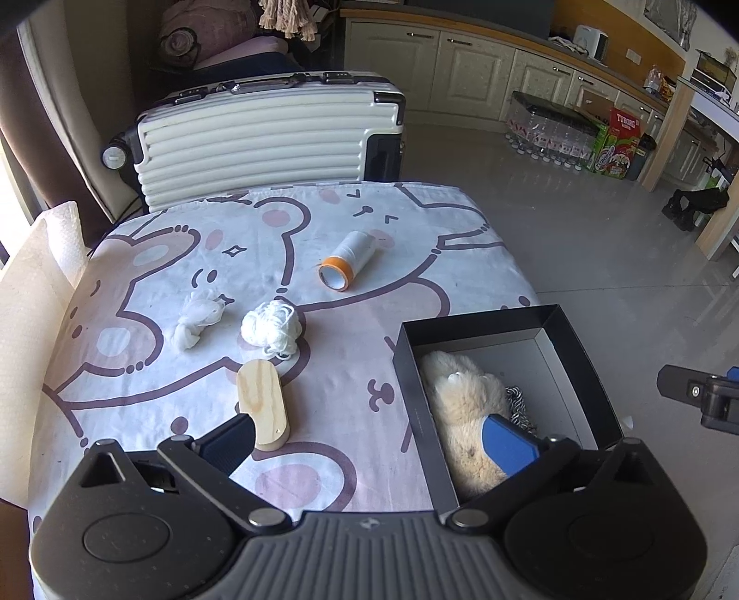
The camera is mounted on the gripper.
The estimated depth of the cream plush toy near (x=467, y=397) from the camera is 27.6 cm.
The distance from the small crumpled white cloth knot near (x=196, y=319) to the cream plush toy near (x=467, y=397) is 29.5 cm.
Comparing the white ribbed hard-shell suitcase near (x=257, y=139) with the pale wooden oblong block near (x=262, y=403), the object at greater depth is the white ribbed hard-shell suitcase.
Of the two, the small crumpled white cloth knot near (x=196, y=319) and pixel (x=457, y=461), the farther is the small crumpled white cloth knot near (x=196, y=319).
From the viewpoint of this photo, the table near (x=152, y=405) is 32.5 cm away.
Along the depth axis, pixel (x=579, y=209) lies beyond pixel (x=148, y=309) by 59.5 cm.
